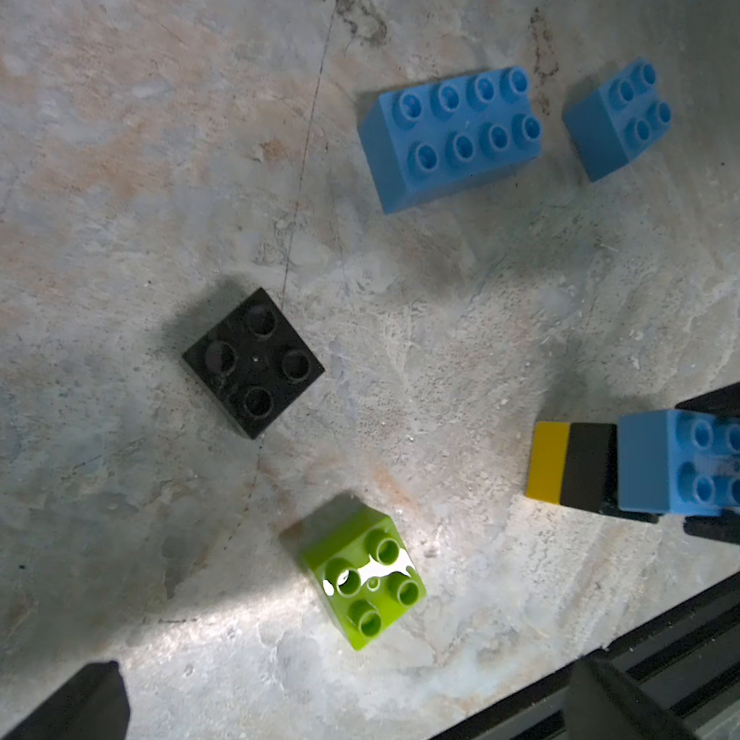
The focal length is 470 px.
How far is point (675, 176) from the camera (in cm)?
23.6
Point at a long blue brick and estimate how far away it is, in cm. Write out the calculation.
Location: (451, 134)
Edges: (366, 159), (531, 107)
Size in the image = √((531 - 366)² + (159 - 107)²) = 173 px
True size ≈ 6.6 cm
Distance from the camera = focal length · true size / size in the image = 470 · 6.6 / 173 = 17.9 cm
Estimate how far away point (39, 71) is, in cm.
13.9
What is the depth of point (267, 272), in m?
0.163
